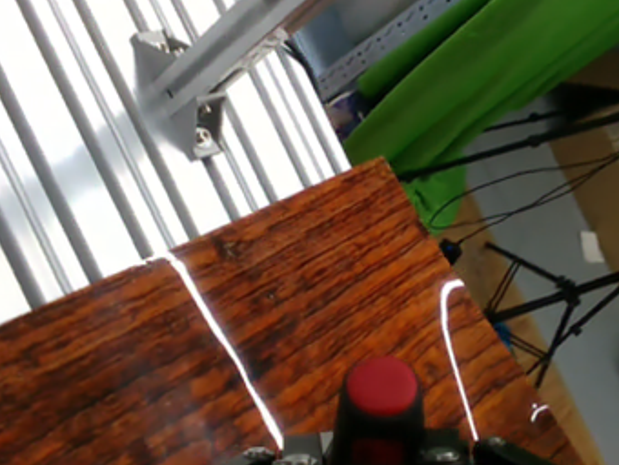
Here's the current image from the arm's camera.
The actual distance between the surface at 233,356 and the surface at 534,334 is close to 176 centimeters.
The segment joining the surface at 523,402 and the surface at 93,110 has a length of 43 centimeters.
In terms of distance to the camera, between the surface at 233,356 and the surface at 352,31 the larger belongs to the surface at 352,31.
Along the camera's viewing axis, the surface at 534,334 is 219 centimeters out.
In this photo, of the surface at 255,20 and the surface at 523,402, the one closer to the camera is the surface at 255,20.
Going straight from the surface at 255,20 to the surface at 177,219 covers 15 centimeters.
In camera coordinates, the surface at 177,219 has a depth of 59 centimeters.
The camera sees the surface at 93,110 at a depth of 57 centimeters.
